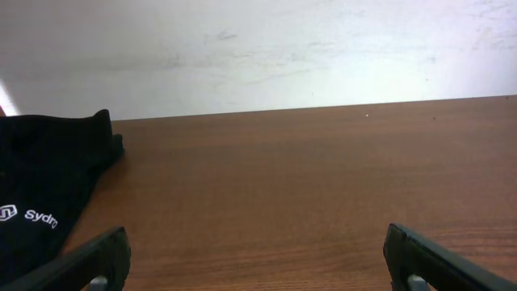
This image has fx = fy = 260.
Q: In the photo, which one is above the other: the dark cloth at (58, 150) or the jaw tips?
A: In the photo, the dark cloth at (58, 150) is above the jaw tips.
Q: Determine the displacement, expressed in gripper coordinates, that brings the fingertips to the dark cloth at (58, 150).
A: Shift 29.8 centimeters to the left, 10.3 centimeters down and 27.2 centimeters forward.
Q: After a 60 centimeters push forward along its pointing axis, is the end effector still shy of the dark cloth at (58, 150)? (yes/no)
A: no
